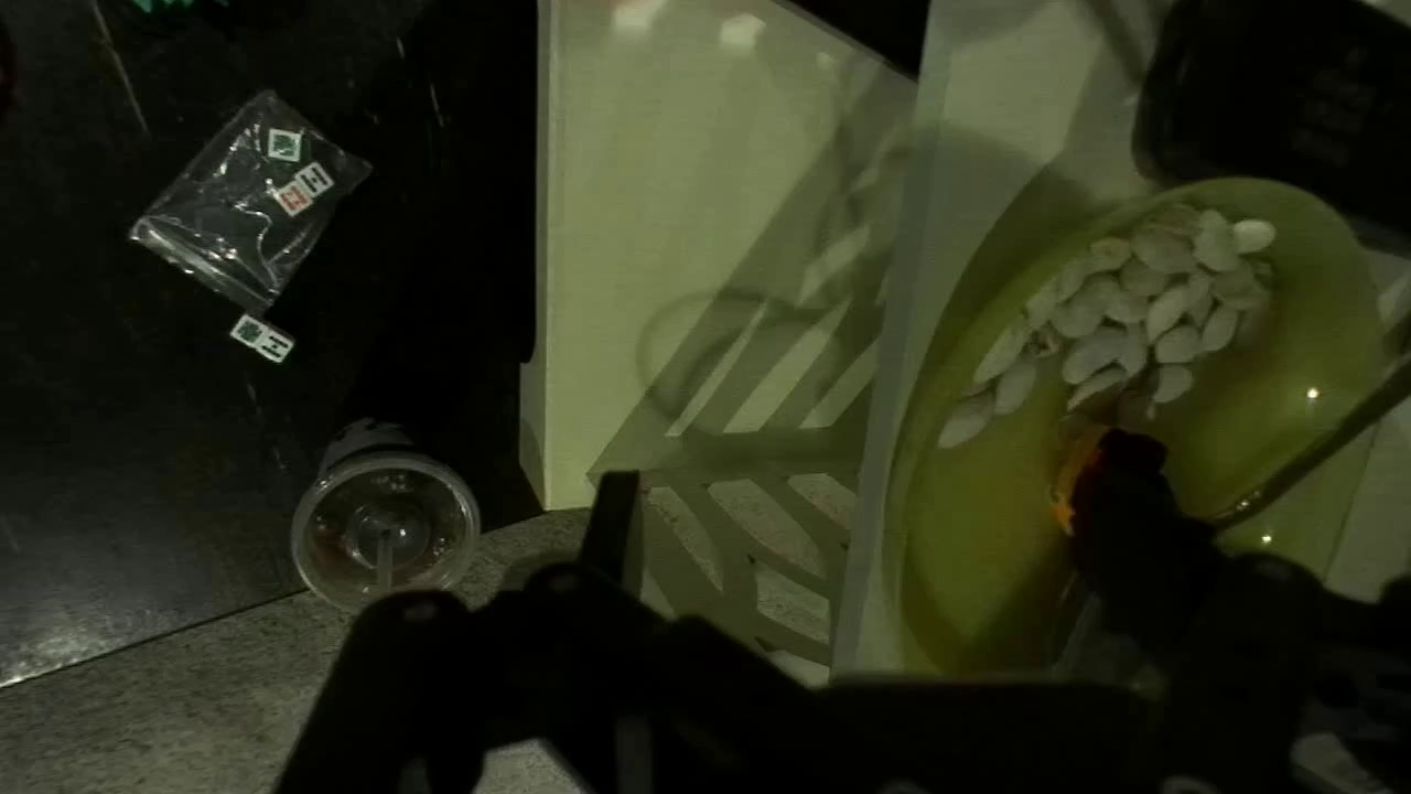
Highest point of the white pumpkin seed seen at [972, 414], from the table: 0.423 metres.
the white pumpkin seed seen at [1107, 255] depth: 0.209 metres.
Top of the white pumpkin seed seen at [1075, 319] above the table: 0.425 metres.
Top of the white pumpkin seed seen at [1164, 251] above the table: 0.427 metres.
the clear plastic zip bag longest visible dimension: 0.116 metres.
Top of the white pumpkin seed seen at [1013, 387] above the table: 0.423 metres.
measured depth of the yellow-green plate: 0.238 metres.
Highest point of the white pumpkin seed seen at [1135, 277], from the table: 0.427 metres.
